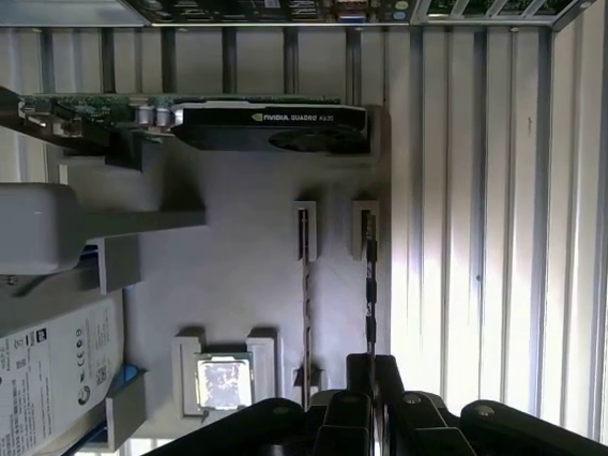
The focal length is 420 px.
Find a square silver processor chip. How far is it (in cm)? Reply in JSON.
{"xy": [224, 374], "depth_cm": 26.0}
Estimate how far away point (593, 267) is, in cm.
26.5
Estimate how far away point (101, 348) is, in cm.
24.3
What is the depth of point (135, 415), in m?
0.26
